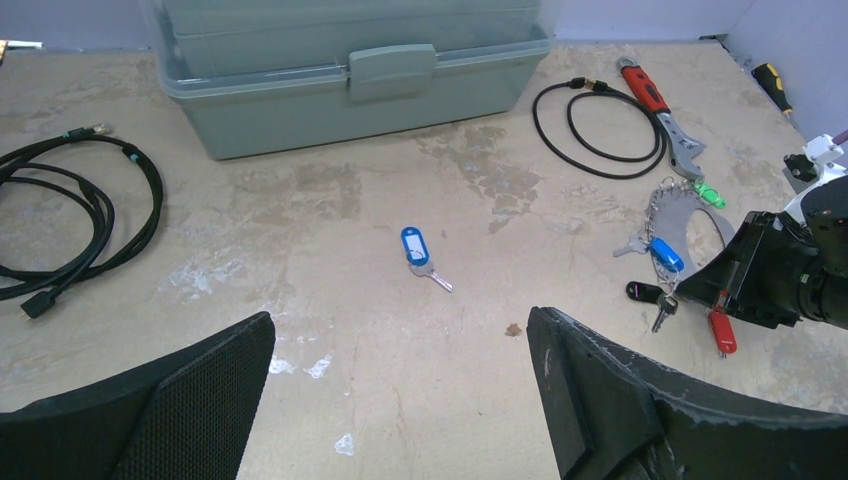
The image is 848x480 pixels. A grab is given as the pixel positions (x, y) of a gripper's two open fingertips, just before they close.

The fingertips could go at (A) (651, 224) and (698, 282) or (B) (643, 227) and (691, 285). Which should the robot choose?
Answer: B

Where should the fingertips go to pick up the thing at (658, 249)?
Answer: [[647, 267], [678, 248]]

